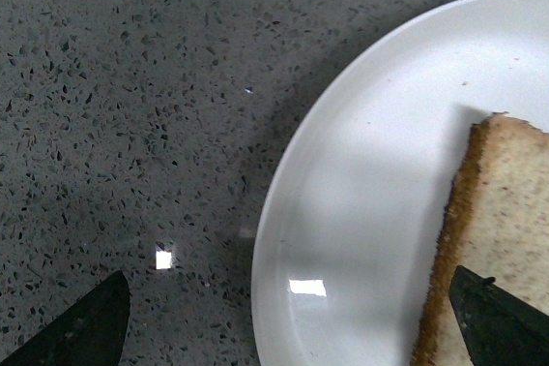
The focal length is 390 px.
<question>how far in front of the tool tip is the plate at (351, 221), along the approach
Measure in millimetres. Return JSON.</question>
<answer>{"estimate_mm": 34}</answer>
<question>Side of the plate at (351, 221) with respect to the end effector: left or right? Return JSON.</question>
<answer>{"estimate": "right"}</answer>
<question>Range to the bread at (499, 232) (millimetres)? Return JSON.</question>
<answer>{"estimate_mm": 125}</answer>
